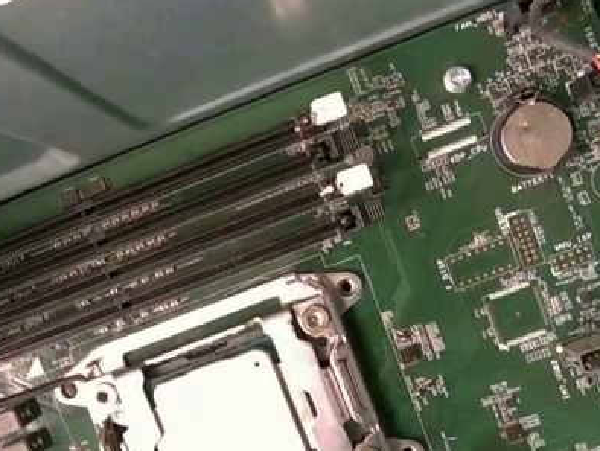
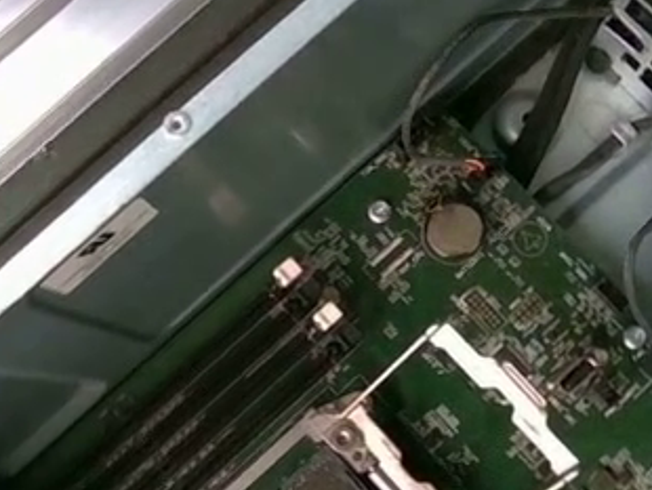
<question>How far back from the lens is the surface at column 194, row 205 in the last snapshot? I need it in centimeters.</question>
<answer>21.8 centimetres</answer>
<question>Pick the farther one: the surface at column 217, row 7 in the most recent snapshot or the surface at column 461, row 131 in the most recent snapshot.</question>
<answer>the surface at column 461, row 131 in the most recent snapshot</answer>
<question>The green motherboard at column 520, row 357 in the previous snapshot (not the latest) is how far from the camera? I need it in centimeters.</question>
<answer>18.4 centimetres</answer>
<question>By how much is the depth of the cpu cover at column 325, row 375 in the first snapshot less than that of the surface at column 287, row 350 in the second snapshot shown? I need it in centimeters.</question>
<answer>11.7 centimetres</answer>
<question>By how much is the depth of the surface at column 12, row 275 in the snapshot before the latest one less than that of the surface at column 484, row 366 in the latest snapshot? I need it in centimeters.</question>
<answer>10.2 centimetres</answer>
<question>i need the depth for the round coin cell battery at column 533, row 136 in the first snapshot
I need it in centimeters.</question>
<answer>17.8 centimetres</answer>
